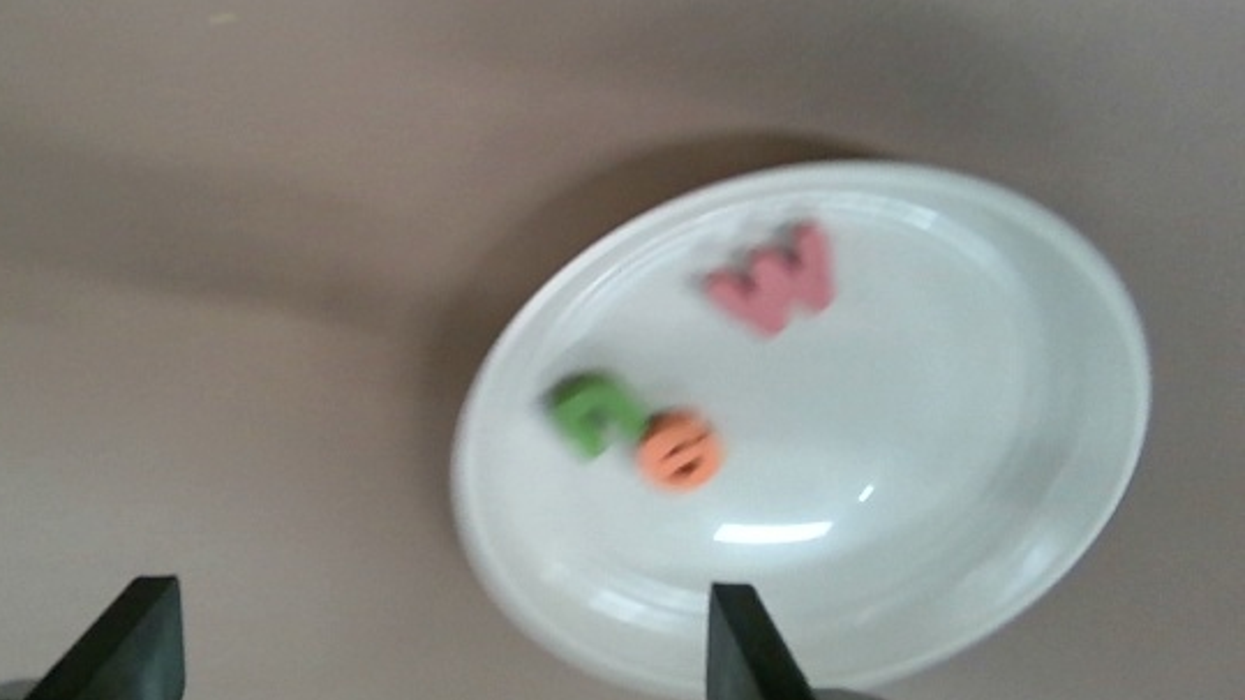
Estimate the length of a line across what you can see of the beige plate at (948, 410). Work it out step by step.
Real span ~ 19.6 cm
Opposite edges: (453, 453), (1149, 406)
Apparent span = sqrt((1149 - 453)**2 + (453 - 406)**2) = 698 px
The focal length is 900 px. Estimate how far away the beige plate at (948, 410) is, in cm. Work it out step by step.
Distance = focal length * real span / apparent span = 900 * 19.6 / 698 = 25.3 cm
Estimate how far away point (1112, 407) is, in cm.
25.3
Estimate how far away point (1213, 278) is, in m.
0.26
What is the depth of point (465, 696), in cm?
34.6
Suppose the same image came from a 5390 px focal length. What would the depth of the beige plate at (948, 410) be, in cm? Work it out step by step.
Distance = focal length * real span / apparent span = 5390 * 19.6 / 698 = 151.4 cm
